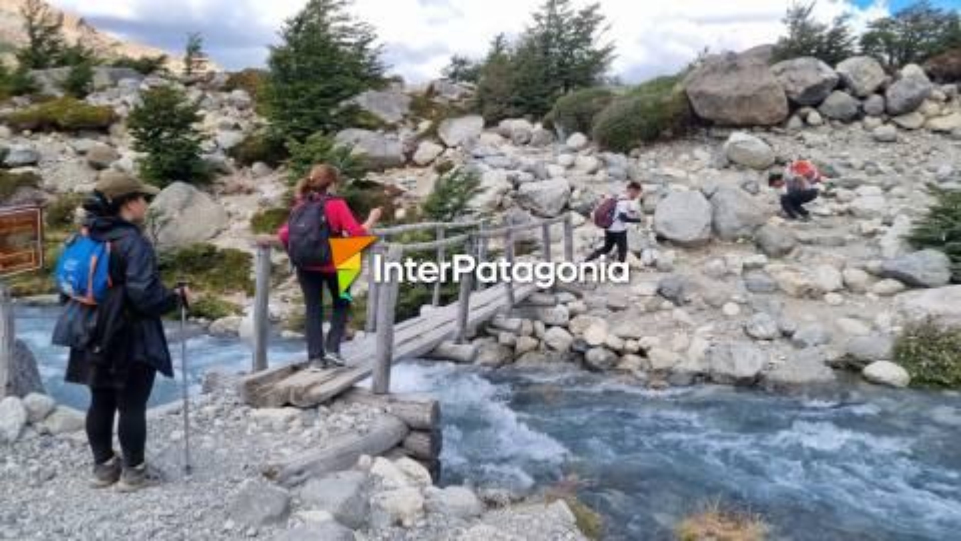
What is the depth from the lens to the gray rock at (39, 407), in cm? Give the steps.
Edge pixels: (22, 404), (57, 404)
Physical span parallel to the image plane ≈ 27.1 cm
Span in the image = 57 - 22 = 35 px
Focal length ≈ 790 px
Depth = focal length · physical span / span in the image = 790 · 27.1 / 35 = 611.7 cm
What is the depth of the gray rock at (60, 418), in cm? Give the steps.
Edge pixels: (40, 425), (84, 418)
Physical span parallel to the image plane ≈ 35.3 cm
Span in the image = √((84 - 40)² + (425 - 418)²) = 45 px
Depth = focal length · physical span / span in the image = 790 · 35.3 / 45 = 619.7 cm
